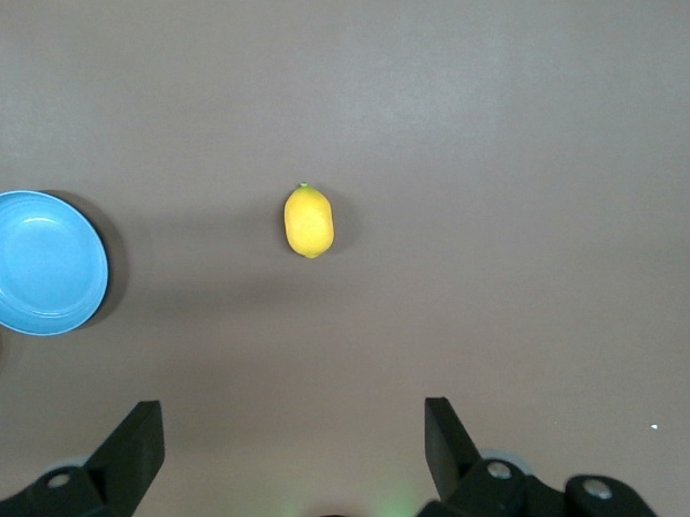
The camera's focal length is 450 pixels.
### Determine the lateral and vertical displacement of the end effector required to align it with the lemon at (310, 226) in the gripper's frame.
Left by 0.1 inches and up by 1.4 inches

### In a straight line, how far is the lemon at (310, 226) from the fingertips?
Approx. 14.8 inches

